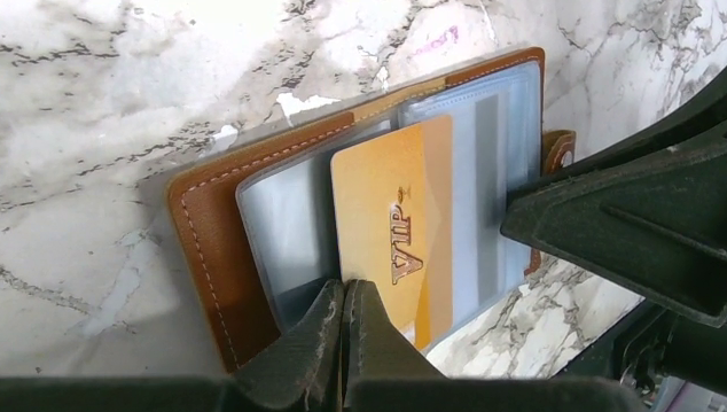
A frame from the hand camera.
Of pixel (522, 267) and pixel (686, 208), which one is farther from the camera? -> pixel (522, 267)
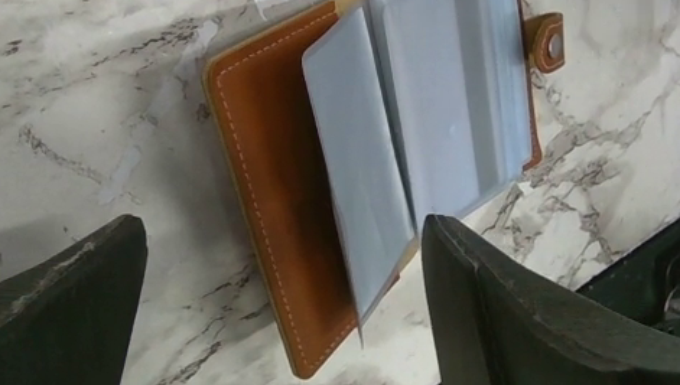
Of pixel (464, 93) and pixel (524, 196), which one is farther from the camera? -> pixel (524, 196)
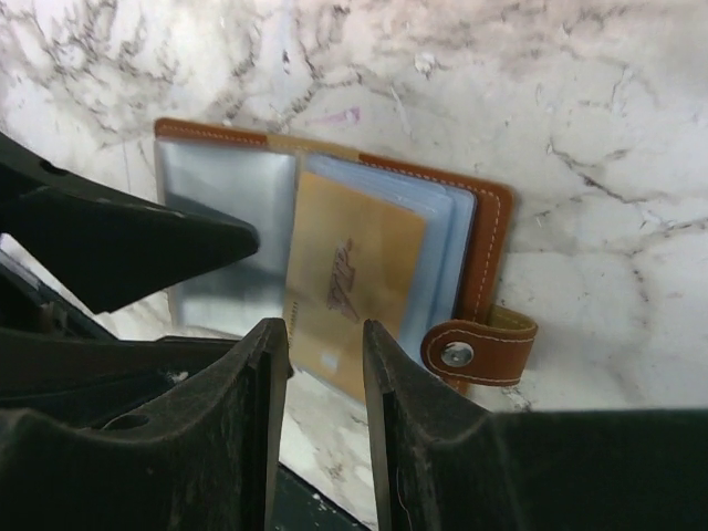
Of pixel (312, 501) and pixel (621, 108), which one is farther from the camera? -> pixel (312, 501)
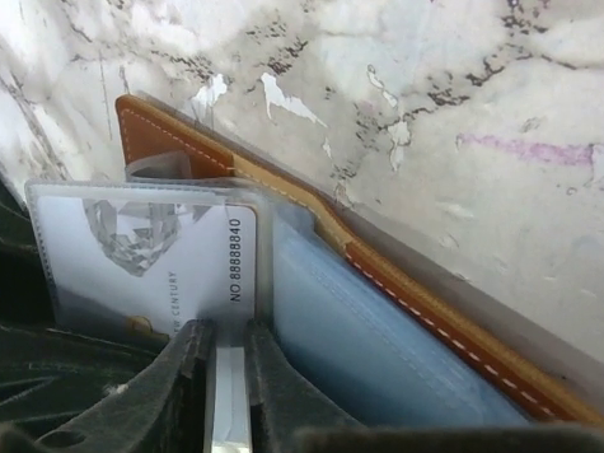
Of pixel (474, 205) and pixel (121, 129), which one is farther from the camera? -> pixel (121, 129)
